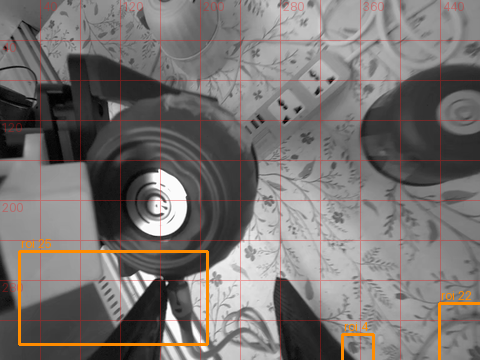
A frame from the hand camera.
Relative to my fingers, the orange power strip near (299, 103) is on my right.
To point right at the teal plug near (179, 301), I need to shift 2.0 cm left and 0.4 cm down.
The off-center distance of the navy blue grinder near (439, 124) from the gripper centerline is 15.8 cm right.
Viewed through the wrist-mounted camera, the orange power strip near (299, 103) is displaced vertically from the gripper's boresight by 5.2 cm up.
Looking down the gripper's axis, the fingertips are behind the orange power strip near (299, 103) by 20.6 cm.
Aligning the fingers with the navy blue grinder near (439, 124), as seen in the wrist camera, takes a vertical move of 5.4 cm up.
